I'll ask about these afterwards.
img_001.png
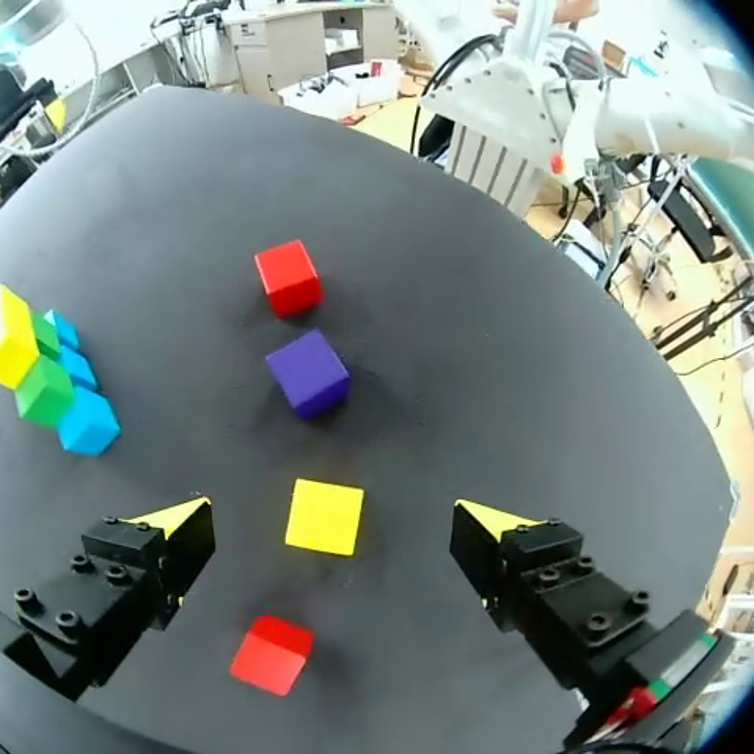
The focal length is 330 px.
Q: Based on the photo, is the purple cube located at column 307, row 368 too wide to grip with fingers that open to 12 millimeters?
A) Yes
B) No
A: A
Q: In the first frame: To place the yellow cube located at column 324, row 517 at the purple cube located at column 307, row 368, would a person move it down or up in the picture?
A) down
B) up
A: B
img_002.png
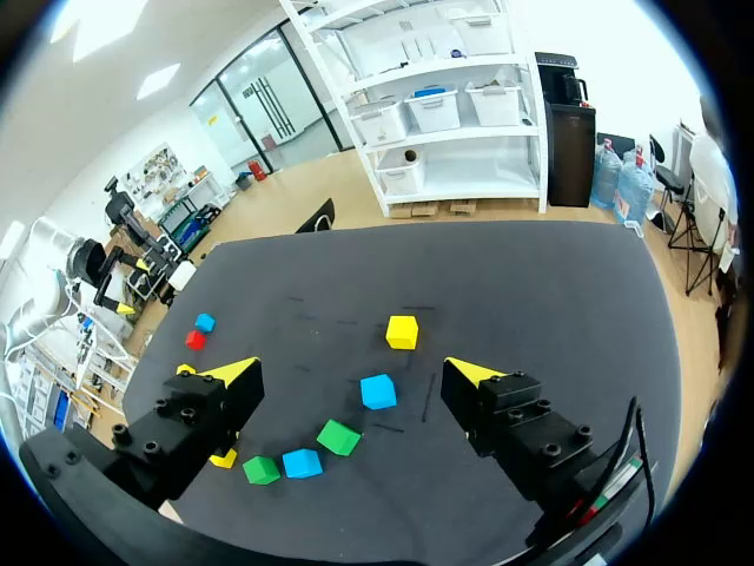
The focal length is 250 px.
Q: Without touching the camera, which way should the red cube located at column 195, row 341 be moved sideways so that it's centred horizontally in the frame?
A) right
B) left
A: A
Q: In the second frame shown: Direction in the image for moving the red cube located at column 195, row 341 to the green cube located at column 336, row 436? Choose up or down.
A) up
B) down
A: B
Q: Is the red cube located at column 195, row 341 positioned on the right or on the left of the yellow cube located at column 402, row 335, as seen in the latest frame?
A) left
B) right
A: A
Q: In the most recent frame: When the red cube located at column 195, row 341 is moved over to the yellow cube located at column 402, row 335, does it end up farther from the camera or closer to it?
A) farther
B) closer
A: B
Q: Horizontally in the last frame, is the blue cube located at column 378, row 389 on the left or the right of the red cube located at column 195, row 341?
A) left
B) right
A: B
